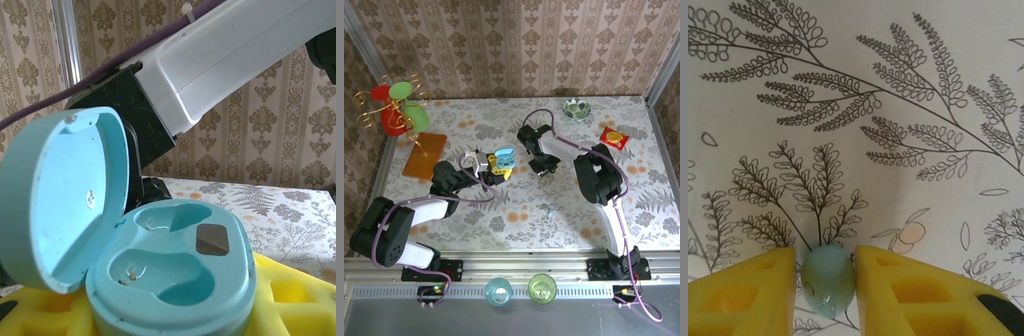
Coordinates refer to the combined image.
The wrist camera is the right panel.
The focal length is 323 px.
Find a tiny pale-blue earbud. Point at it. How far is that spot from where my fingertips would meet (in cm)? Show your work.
Where the fingertips would meet: pixel (826, 261), depth ≈ 9.3 cm
Tiny pale-blue earbud: pixel (829, 281), depth ≈ 8.9 cm
Ahead = object depth - fingertip depth = 8.9 - 9.3 = -0.4 cm
Right of the fingertips ≈ 0.1 cm
Down from the fingertips ≈ 0.4 cm
Total distance = √(ahead² + right² + down²) = √((-0.4)² + 0.1² + 0.4²) = 0.6 cm
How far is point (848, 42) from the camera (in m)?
0.071
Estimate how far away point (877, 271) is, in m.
0.073
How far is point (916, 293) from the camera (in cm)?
7.2
